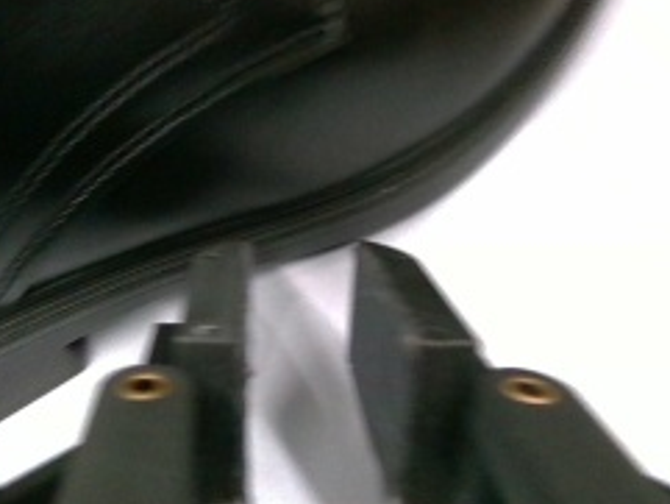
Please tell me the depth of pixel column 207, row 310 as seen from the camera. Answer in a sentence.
Seen from the camera, pixel column 207, row 310 lies at a depth of 3.1 inches.
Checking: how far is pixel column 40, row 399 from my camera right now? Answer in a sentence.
Pixel column 40, row 399 sits 5.2 inches from the camera.
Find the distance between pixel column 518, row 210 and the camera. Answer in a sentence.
Pixel column 518, row 210 sits 6.0 inches from the camera.
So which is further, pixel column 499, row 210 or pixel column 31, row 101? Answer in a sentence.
Of pixel column 499, row 210 and pixel column 31, row 101, the more distant from the viewpoint is pixel column 499, row 210.
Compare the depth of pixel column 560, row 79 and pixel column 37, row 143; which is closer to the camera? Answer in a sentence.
Between pixel column 560, row 79 and pixel column 37, row 143, the lens is nearest to pixel column 37, row 143.
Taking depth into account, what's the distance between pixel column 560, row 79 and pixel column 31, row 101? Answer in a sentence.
The actual distance between pixel column 560, row 79 and pixel column 31, row 101 is close to 5.4 inches.
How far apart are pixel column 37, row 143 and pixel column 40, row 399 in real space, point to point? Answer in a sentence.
Pixel column 37, row 143 and pixel column 40, row 399 are 2.7 inches apart.
